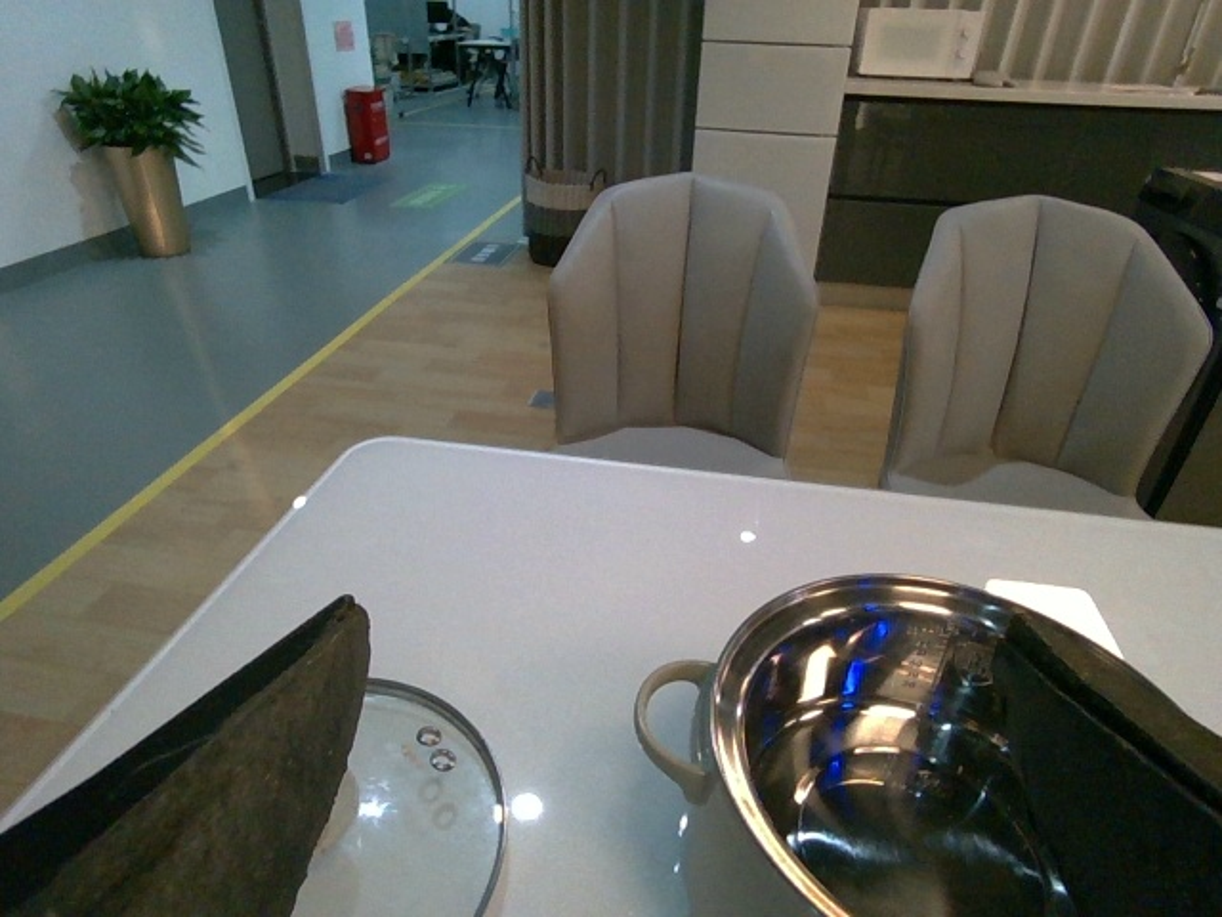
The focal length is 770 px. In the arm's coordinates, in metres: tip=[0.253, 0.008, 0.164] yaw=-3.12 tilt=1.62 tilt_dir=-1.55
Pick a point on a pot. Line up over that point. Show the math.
Pot: pixel (850, 784)
Where the gripper would land: below the picture
Error right in the picture: about 0.140 m
Error up in the picture: about 0.231 m
Picture right, in the arm's axes = (cos(yaw), sin(yaw)) = (cos(-3.12), sin(-3.12)) = (-1.000, -0.022)
Picture up, in the arm's axes = (-sin(yaw), cos(yaw)) = (0.022, -1.000)
Move = error right * picture right + error up * picture up = 0.140 * (-1.000, -0.022) + 0.231 * (0.022, -1.000) = (-0.135, -0.234) m
New position = tip + move = (0.253, 0.008) + (-0.135, -0.234) = (0.118, -0.226) m
Distance to move = sqrt((-0.135)^2 + (-0.234)^2) = 0.270 m
Lined up to begin with (within 0.02 m)? 0.270 >= 0.02, so no
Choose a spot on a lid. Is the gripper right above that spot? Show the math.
Lid: pixel (422, 849)
Where the gripper would land: below the picture
Error right in the picture: about -0.112 m
Error up in the picture: about 0.217 m
Picture right, in the arm's axes = (cos(yaw), sin(yaw)) = (cos(-3.12), sin(-3.12)) = (-1.000, -0.022)
Picture up, in the arm's axes = (-sin(yaw), cos(yaw)) = (0.022, -1.000)
Move = error right * picture right + error up * picture up = -0.112 * (-1.000, -0.022) + 0.217 * (0.022, -1.000) = (0.117, -0.215) m
New position = tip + move = (0.253, 0.008) + (0.117, -0.215) = (0.370, -0.207) m
Distance to move = sqrt(0.117^2 + (-0.215)^2) = 0.245 m
Lined up (within 0.02 m)? 0.245 >= 0.02, so no
